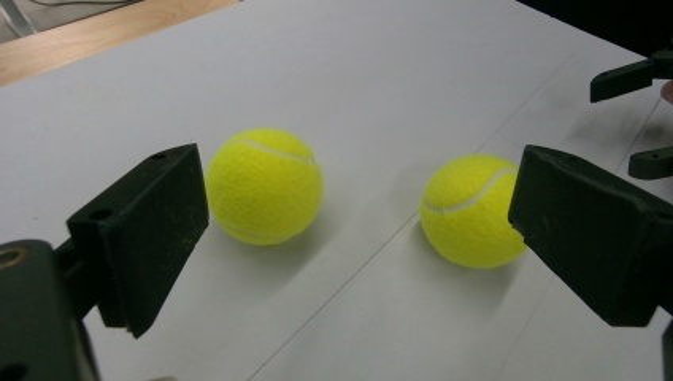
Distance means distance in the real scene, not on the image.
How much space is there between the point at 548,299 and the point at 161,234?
226mm

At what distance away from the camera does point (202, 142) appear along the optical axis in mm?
258

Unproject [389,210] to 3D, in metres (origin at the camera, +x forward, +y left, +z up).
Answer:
(0.238, -0.037, -0.013)

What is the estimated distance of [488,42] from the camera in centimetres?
38.4

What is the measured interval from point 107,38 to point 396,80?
304 millimetres

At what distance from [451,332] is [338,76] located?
23.1 centimetres

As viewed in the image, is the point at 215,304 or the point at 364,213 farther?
the point at 364,213

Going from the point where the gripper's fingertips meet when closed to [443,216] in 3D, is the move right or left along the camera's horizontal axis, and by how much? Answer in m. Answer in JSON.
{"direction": "right", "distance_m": 0.053}

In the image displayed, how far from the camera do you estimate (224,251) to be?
21.0 cm

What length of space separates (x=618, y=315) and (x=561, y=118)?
0.307 metres

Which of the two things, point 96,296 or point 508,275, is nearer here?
point 96,296

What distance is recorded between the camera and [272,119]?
27.7 cm

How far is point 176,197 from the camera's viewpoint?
8.2cm

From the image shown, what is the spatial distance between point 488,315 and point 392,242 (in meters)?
0.070

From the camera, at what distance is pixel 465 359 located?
0.614ft

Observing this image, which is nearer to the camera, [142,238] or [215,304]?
[142,238]

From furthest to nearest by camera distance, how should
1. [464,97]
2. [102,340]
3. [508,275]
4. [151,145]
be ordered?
[464,97], [151,145], [508,275], [102,340]

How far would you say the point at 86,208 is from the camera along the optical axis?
0.212ft

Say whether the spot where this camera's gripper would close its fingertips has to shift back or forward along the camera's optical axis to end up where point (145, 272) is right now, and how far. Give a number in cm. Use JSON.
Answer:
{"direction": "back", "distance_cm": 3.8}

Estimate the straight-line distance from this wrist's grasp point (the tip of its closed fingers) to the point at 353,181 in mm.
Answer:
142

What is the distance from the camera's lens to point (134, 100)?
278 millimetres

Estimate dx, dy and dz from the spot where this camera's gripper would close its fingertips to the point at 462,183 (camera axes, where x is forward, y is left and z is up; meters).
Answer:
(0.075, -0.062, -0.001)

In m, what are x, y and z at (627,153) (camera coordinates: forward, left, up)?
(0.300, -0.256, 0.033)

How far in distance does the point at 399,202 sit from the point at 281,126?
110 millimetres

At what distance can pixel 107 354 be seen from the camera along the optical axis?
172 millimetres

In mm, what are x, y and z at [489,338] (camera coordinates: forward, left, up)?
(195, -87, -84)

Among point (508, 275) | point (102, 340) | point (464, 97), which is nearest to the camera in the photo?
point (102, 340)
